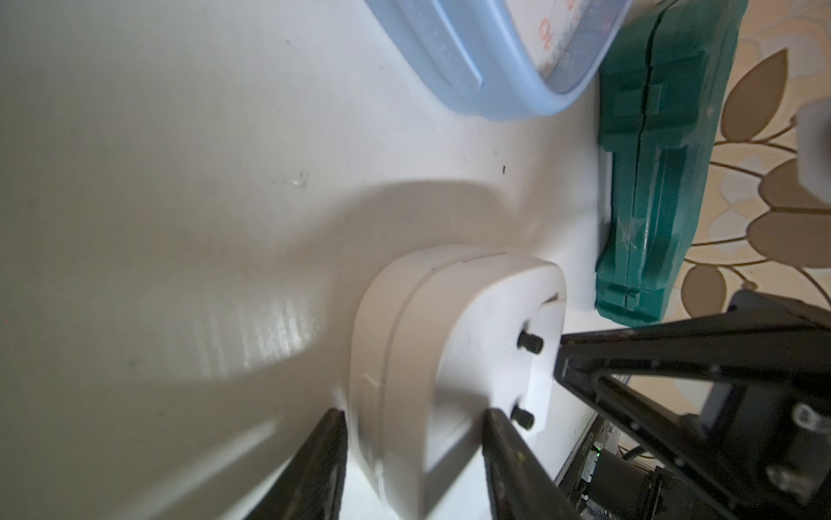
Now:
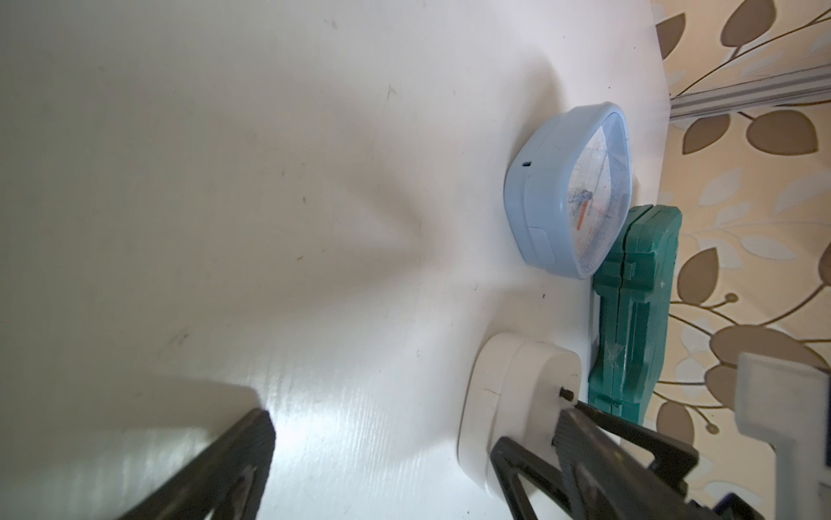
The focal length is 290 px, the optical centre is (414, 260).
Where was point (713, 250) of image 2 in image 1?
[782, 53]
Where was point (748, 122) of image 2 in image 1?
out of view
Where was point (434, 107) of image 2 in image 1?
out of view
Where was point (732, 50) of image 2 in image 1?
out of view
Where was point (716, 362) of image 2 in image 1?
[764, 209]
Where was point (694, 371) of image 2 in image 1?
[734, 225]
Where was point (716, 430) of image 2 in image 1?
[753, 287]
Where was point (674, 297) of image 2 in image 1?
[718, 135]
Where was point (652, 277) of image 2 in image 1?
[695, 101]
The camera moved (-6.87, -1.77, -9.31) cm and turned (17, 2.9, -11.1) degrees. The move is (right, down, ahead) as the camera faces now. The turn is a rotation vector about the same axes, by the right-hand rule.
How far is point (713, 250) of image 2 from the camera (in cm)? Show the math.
In image 1: (782, 53)
Lens distortion: small, but non-square pixels can throw off triangulation
Depth ≈ 56.4 cm
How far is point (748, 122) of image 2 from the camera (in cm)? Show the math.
In image 1: out of view, so can't triangulate
Depth ≈ 55.0 cm
